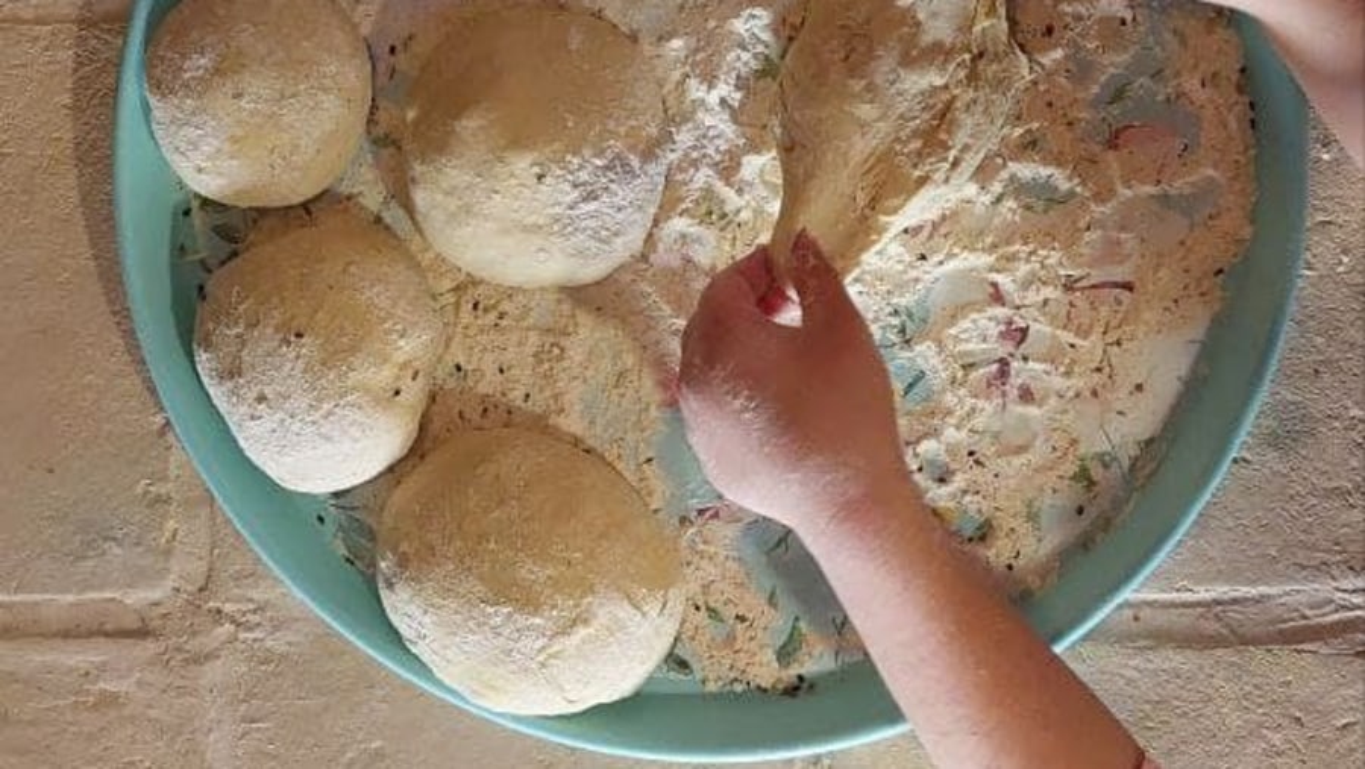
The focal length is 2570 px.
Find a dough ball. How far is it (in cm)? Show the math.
Position in the image: (530, 575)
Endpoints: (396, 490), (663, 657)
Span in the image = sqrt((663 - 396)^2 + (657 - 490)^2) = 315 px
True span ≈ 15.0 cm
Distance = focal length * true span / span in the image = 2570 * 15.0 / 315 = 122.4 cm
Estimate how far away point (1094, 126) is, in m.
1.268
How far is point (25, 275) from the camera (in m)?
1.342
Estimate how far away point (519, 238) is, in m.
1.221
